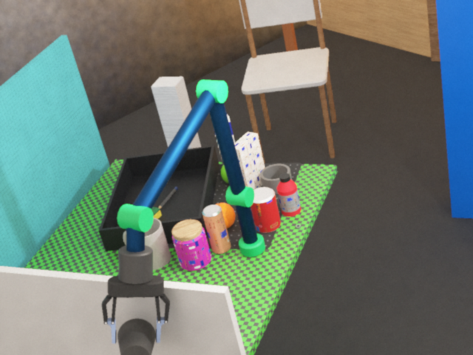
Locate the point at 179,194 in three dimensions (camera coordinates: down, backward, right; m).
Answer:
(0.054, -2.541, -0.175)

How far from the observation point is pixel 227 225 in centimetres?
231.2

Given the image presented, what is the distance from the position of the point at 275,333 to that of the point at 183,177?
98.8 cm

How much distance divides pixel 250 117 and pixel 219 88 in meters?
2.346

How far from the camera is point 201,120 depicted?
6.230ft

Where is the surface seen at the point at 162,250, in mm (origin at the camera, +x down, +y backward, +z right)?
(198, -2233, -202)

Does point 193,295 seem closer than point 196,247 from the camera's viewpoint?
Yes

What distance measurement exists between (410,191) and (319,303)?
2.830ft

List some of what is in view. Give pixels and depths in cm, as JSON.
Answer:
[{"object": "bottle", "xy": [288, 196], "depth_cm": 229.4}, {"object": "can", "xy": [265, 210], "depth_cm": 224.1}]

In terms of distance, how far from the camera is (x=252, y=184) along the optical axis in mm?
2456

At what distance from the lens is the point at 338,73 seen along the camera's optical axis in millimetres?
5189

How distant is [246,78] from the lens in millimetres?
4313

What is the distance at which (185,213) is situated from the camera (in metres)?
2.448

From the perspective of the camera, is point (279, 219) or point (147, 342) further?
point (279, 219)

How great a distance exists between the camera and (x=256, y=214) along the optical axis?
2257 millimetres

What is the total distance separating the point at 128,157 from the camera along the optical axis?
2.657 meters

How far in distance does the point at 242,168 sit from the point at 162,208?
0.283 m

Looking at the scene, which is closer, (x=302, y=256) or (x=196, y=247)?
(x=196, y=247)
